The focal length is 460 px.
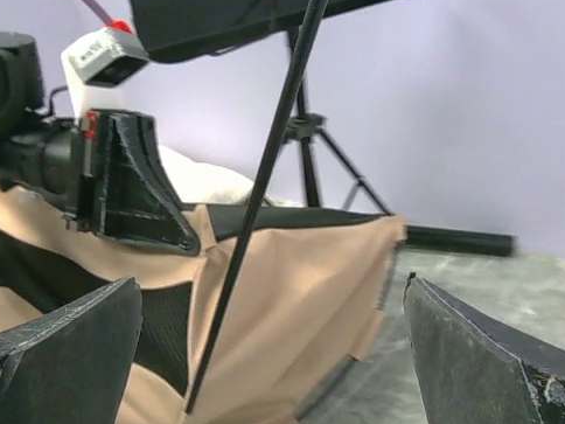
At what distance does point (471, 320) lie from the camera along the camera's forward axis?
10.0 centimetres

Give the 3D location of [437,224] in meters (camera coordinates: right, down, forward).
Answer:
(0.290, 0.024, 0.855)

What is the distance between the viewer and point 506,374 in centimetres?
7.7

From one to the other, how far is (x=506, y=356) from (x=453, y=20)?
678 mm

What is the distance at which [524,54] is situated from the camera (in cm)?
63.1

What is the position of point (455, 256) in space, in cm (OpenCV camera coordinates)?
(30.2, 7.8, 79.2)

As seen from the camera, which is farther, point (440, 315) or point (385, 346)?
point (385, 346)

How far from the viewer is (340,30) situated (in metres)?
0.745

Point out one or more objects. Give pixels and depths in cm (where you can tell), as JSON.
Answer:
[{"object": "pole", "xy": [257, 207]}, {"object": "tent", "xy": [304, 300], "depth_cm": 45.5}]

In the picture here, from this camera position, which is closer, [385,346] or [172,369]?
[172,369]

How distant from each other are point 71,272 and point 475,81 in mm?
604

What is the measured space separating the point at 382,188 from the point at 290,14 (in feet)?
1.464

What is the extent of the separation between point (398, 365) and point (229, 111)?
1.894 feet

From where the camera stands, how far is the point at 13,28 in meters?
0.874

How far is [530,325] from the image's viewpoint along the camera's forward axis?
0.663m

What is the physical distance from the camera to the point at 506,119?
0.691m

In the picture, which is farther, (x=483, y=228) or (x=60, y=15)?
(x=60, y=15)

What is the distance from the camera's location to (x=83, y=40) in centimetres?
33.6
